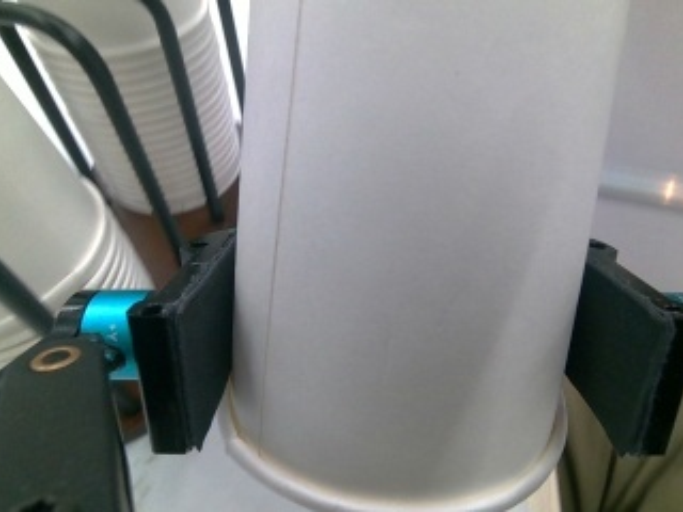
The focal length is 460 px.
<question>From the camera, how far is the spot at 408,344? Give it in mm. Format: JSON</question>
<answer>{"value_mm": 64}</answer>
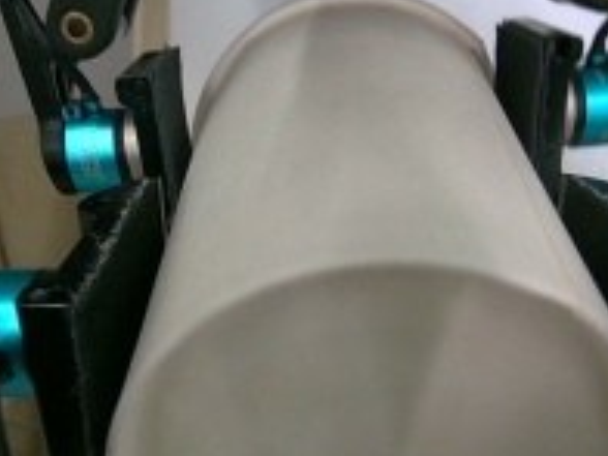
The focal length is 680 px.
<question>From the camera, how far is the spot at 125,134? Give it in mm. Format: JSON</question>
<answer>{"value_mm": 119}</answer>
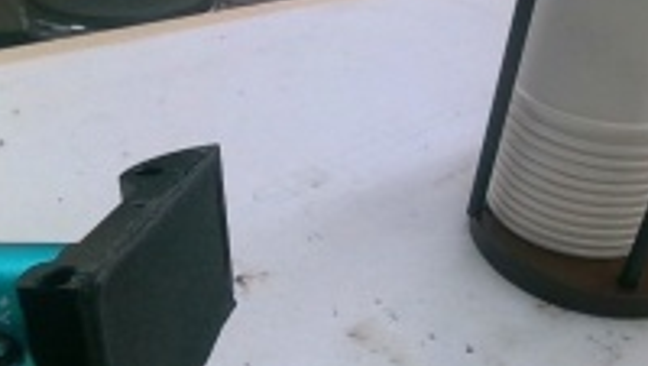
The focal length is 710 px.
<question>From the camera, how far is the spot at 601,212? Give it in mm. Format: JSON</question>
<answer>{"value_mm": 256}</answer>
